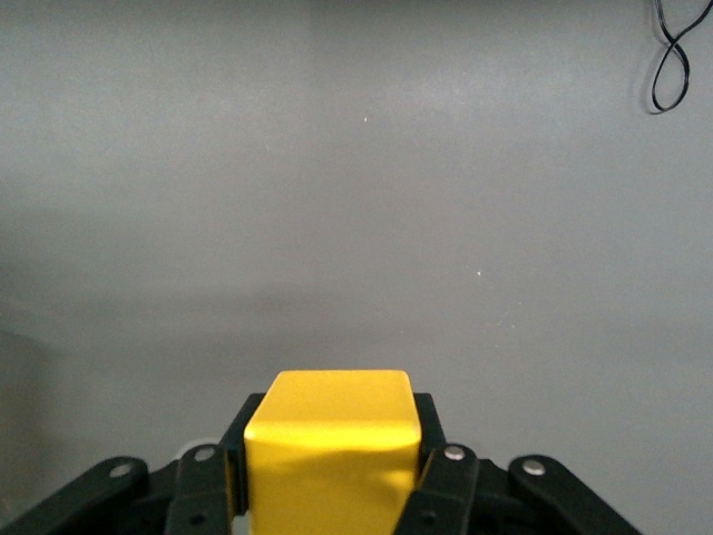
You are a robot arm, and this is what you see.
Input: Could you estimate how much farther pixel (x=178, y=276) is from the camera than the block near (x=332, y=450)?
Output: 446 millimetres
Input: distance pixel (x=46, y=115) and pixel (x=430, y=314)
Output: 534 millimetres
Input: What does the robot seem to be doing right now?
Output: It seems to be gripping a yellow block, perhaps to move it somewhere.
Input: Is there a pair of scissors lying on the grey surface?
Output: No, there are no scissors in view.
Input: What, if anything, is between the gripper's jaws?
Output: A yellow block
